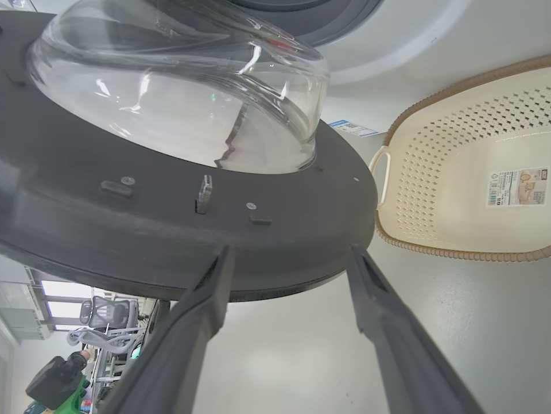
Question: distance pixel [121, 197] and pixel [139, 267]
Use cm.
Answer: 3.6

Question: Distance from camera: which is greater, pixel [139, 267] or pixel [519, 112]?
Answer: pixel [519, 112]

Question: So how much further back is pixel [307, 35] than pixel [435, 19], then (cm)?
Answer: 9.9

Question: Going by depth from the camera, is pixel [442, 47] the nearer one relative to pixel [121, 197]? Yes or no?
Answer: No

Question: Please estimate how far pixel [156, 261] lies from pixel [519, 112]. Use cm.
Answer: 49.0

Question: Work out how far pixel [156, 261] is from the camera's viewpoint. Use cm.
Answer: 13.6

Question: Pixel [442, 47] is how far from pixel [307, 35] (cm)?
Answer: 17.6

